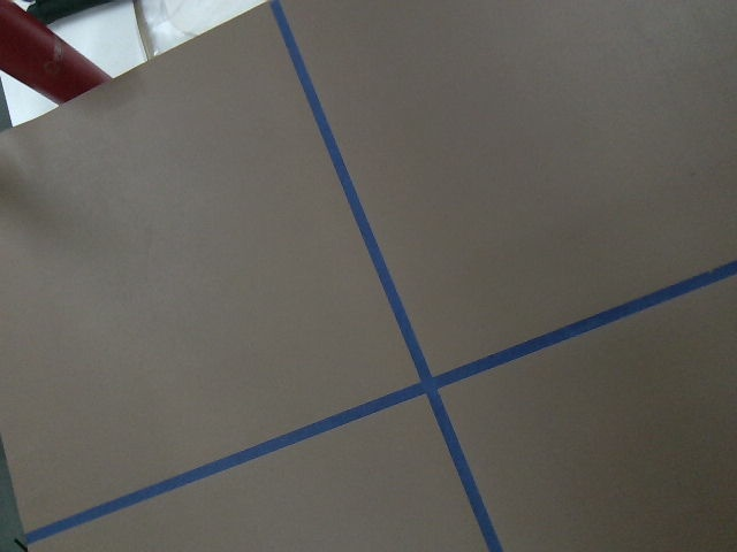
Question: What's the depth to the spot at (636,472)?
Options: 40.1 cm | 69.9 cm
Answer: 40.1 cm

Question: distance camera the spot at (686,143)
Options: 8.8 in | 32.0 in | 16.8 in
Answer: 16.8 in

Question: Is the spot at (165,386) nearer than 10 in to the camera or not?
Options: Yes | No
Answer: No

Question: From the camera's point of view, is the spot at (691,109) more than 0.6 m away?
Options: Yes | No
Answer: No

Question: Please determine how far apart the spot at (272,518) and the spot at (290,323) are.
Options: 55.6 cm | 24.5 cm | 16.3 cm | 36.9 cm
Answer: 16.3 cm

